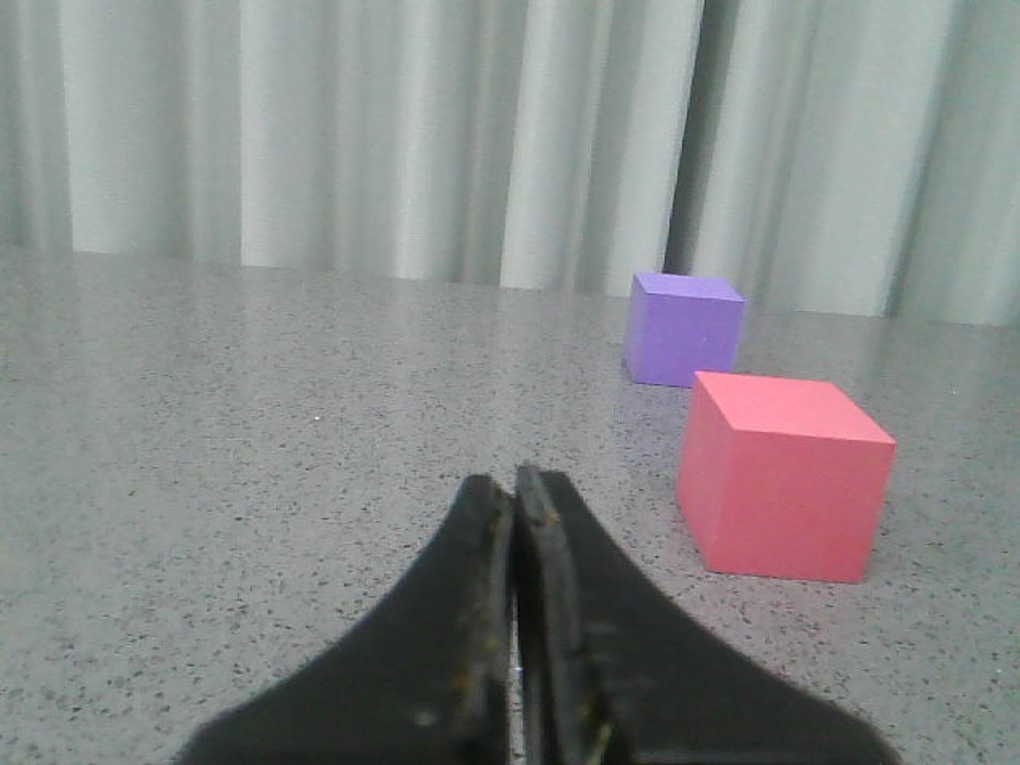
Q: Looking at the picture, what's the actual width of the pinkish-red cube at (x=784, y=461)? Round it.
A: Somewhere near 0.08 metres.
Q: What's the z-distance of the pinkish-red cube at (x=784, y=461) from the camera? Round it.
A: Around 0.29 metres.
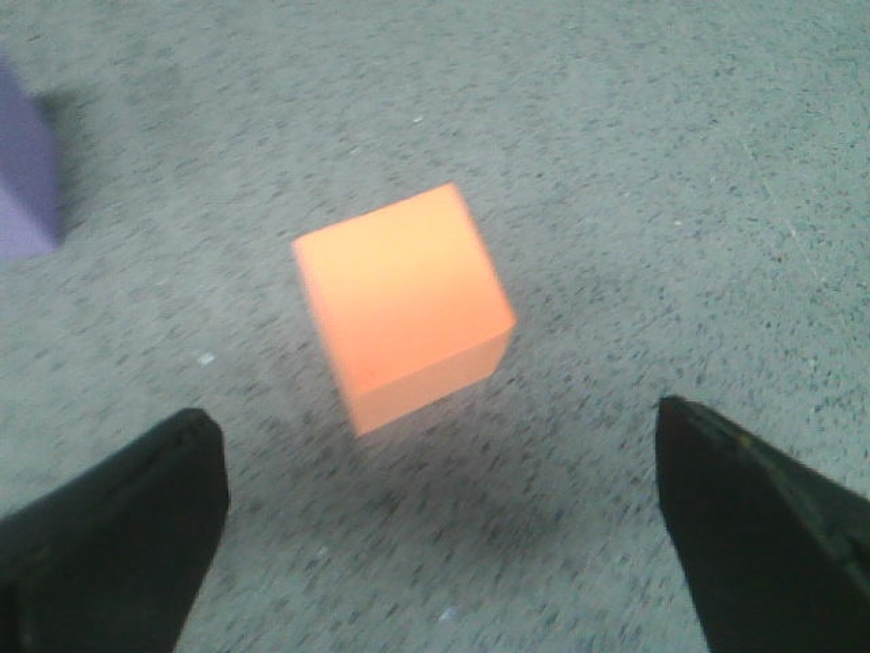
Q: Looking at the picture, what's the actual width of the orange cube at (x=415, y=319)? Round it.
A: Somewhere near 0.06 metres.
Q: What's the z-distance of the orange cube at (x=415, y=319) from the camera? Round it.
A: Around 0.22 metres.
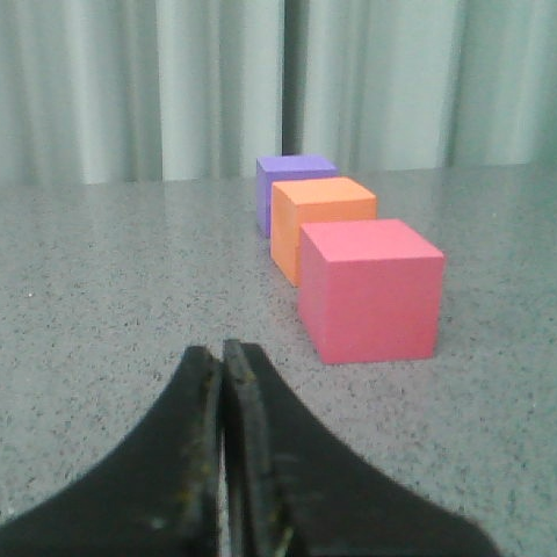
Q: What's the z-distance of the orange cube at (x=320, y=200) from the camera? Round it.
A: Around 0.38 metres.
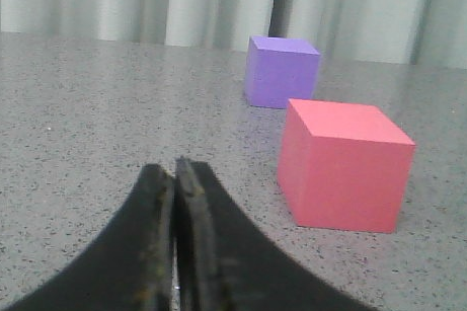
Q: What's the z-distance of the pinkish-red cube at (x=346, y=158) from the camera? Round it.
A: Around 0.29 metres.
